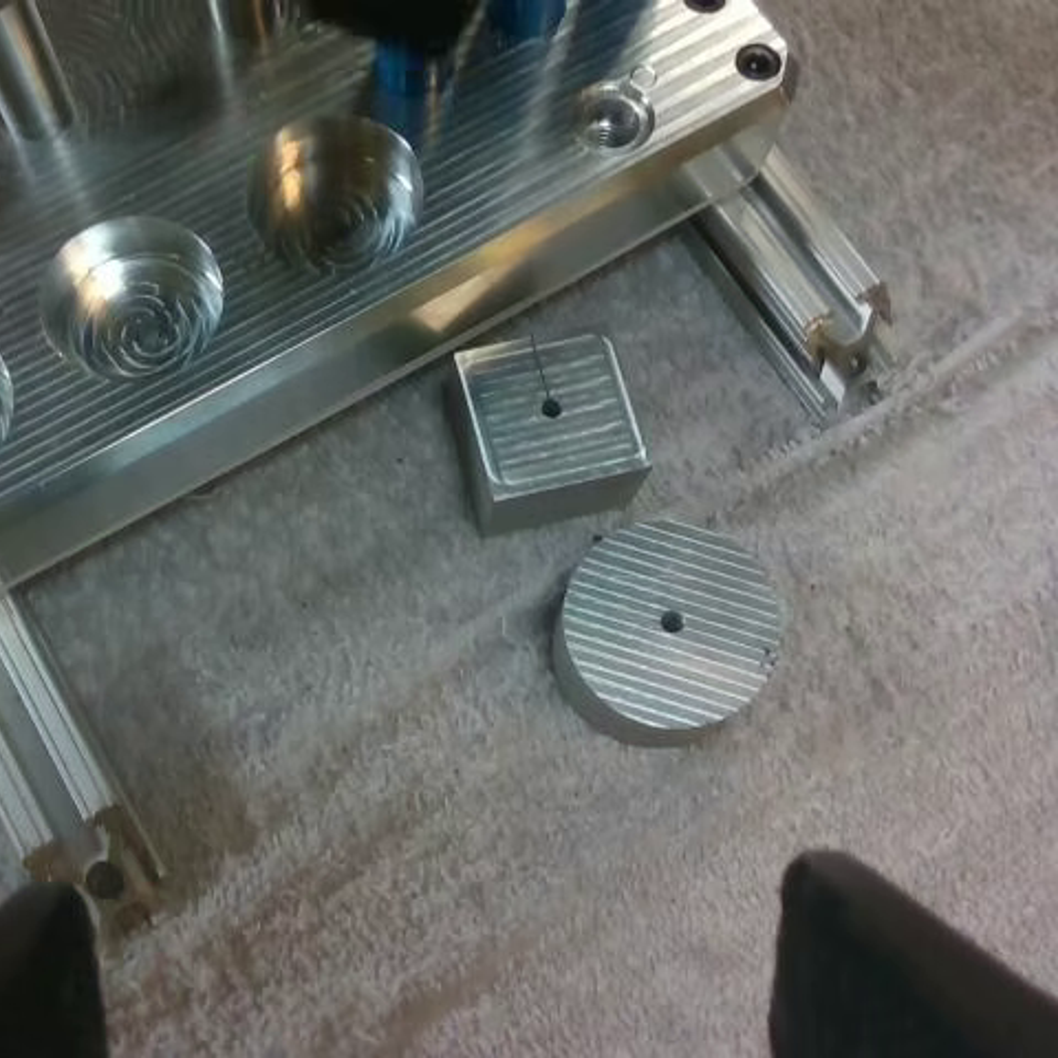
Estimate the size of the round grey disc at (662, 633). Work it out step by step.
Physical size ~ 5.0 cm
Opposite edges: (558, 633), (781, 633)
Apparent size = 781 - 558 = 223 px
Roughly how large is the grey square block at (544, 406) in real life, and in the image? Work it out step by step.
Physical size ~ 4.4 cm
Opposite edges: (530, 339), (567, 516)
Apparent size = sqrt((567 - 530)**2 + (516 - 339)**2) = 181 px
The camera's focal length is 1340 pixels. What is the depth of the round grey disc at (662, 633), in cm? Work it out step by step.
Depth = focal length * physical size / apparent size = 1340 * 5.0 / 223 = 30.0 cm
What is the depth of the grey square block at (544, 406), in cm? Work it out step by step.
Depth = focal length * physical size / apparent size = 1340 * 4.4 / 181 = 32.6 cm
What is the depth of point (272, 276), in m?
0.301
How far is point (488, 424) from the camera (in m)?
0.319
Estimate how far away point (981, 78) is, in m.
0.378
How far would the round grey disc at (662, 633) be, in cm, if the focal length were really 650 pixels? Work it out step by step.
Depth = focal length * physical size / apparent size = 650 * 5.0 / 223 = 14.6 cm
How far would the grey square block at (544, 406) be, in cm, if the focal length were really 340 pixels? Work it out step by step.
Depth = focal length * physical size / apparent size = 340 * 4.4 / 181 = 8.3 cm
